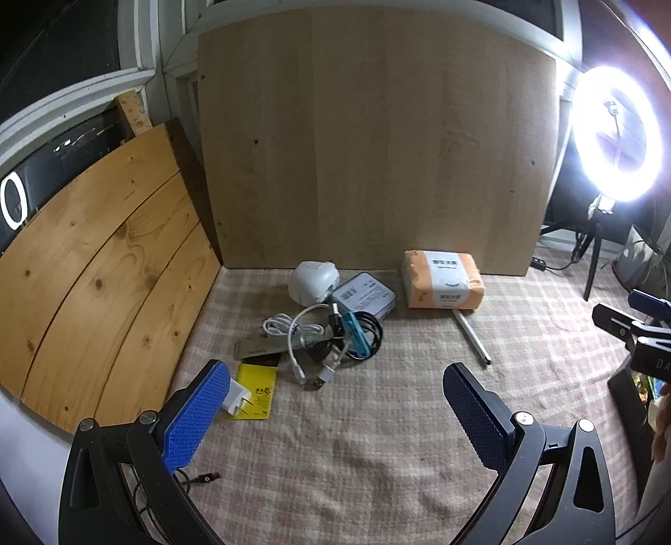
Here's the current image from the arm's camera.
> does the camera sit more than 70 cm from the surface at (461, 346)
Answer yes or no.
No
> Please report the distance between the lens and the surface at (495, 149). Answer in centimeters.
Approximately 31.5 cm
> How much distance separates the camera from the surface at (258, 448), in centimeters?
Approximately 26.5 cm
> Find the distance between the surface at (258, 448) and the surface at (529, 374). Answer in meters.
Approximately 0.402 m
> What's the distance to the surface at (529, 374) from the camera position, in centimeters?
Approximately 30.0 cm
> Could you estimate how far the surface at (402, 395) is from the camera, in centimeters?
Approximately 30.9 cm
